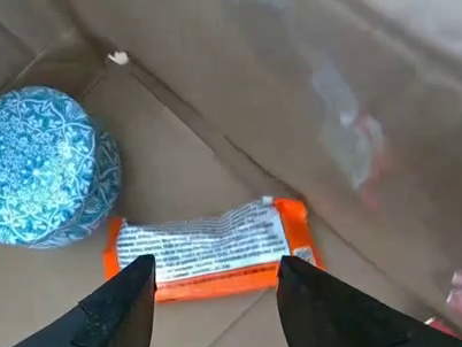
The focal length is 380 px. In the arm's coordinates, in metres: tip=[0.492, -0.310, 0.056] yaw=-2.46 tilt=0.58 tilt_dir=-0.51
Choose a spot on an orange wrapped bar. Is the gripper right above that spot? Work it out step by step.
Orange wrapped bar: at (212, 248)
Where the gripper would land: (229, 271)
Error right in the image ≈ -0.006 m
Error up in the image ≈ 0.009 m
Image right, in the arm's axes = (cos(yaw), sin(yaw)) = (cos(-2.46), sin(-2.46)) = (-0.777, -0.630)
Image up, in the arm's axes = (-sin(yaw), cos(yaw)) = (0.630, -0.777)
Move = error right · image right + error up · image up = -0.006 · (-0.777, -0.630) + 0.009 · (0.630, -0.777) = (0.010, -0.003) m
Target = tip + move = (0.492, -0.310) + (0.010, -0.003) = (0.502, -0.313) m
Length of the move = √(0.010² + (-0.003)²) = 0.010 m
Lined up (within 0.02 m)? 0.010 < 0.02, so yes
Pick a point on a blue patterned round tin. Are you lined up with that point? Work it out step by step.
Blue patterned round tin: at (35, 167)
Where the gripper would land: (229, 271)
Error right in the image ≈ -0.065 m
Error up in the image ≈ 0.036 m
Image right, in the arm's axes = (cos(yaw), sin(yaw)) = (cos(-2.46), sin(-2.46)) = (-0.777, -0.630)
Image up, in the arm's axes = (-sin(yaw), cos(yaw)) = (0.630, -0.777)
Move = error right · image right + error up · image up = -0.065 · (-0.777, -0.630) + 0.036 · (0.630, -0.777) = (0.073, 0.013) m
Target = tip + move = (0.492, -0.310) + (0.073, 0.013) = (0.565, -0.297) m
Length of the move = √(0.073² + 0.013²) = 0.074 m
Lined up (within 0.02 m)? 0.074 ≥ 0.02, so no
